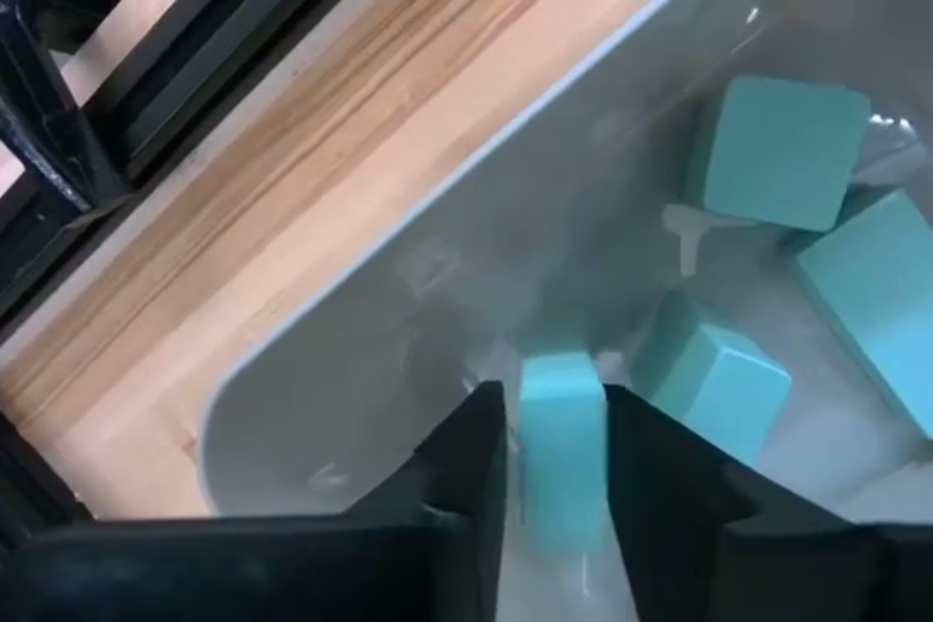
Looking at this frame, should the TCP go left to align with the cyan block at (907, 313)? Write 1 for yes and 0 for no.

0

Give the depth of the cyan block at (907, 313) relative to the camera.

138 mm

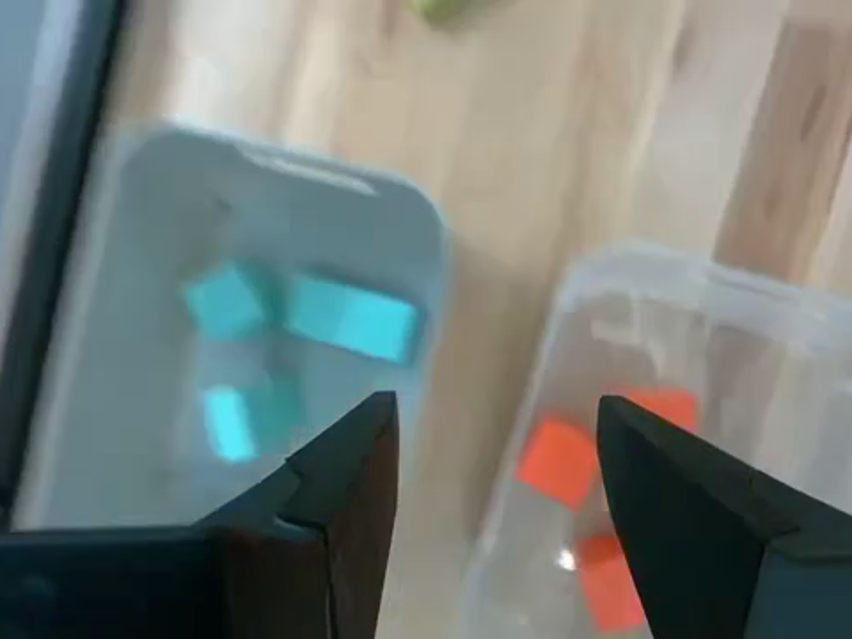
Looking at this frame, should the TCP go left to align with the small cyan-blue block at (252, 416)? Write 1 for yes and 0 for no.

1

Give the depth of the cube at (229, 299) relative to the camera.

267 mm

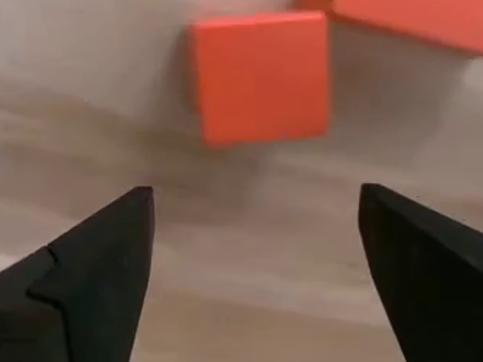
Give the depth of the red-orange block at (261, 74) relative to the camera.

108 mm

